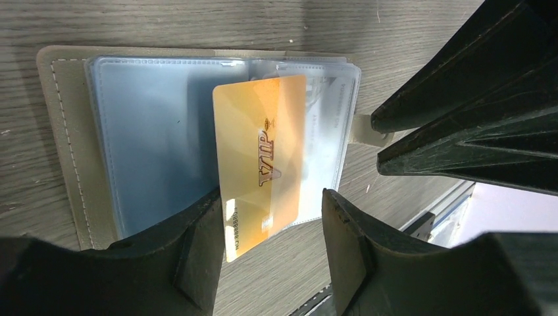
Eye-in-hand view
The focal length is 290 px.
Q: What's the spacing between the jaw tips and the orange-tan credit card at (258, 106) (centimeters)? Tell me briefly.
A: 4.9 centimeters away.
